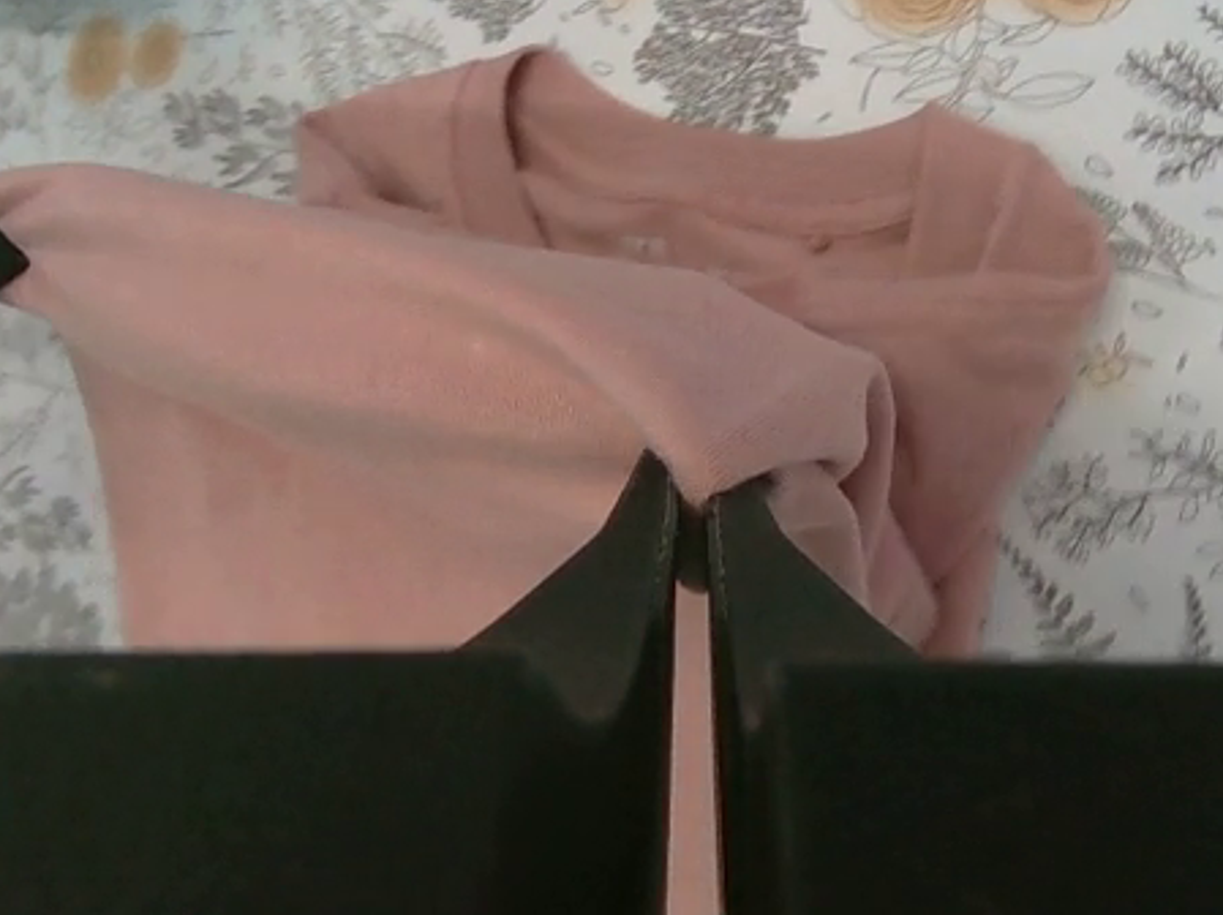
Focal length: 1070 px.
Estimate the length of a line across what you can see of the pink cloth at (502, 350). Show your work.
Physical size ≈ 24.1 cm
Edge pixels: (68, 348), (1073, 354)
Size in the image = √((1073 − 68)² + (354 − 348)²) = 1005 px
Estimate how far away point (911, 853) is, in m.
0.030
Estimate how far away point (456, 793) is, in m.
0.032
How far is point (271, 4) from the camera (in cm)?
40.4
